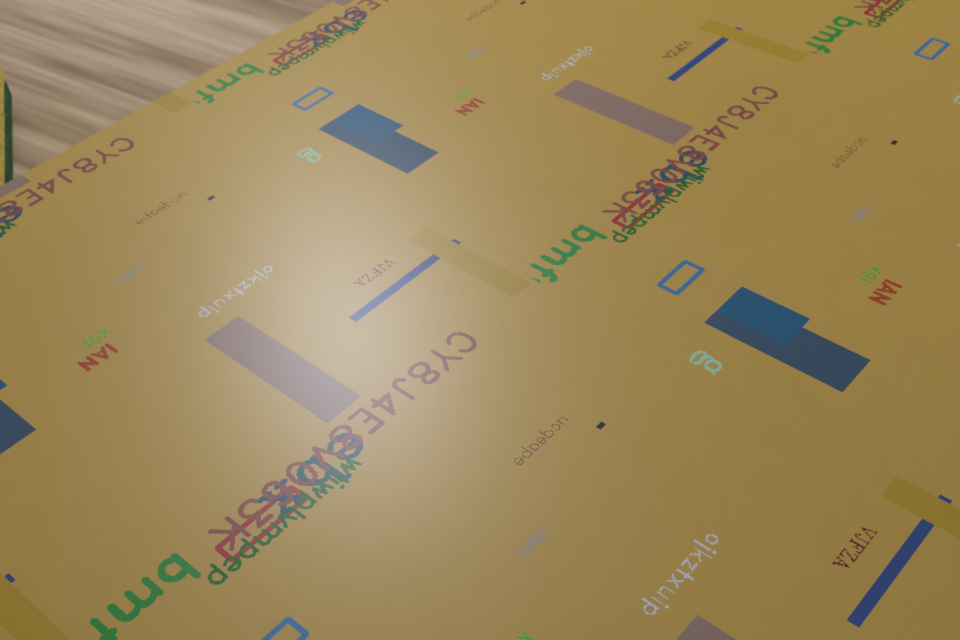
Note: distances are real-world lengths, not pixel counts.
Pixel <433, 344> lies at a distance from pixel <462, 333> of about 5 mm.
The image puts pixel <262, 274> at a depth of 202 mm.
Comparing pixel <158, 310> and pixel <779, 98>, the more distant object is pixel <779, 98>.
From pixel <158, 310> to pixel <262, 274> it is 18 mm.
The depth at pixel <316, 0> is 381 mm.
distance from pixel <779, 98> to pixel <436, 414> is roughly 102 mm
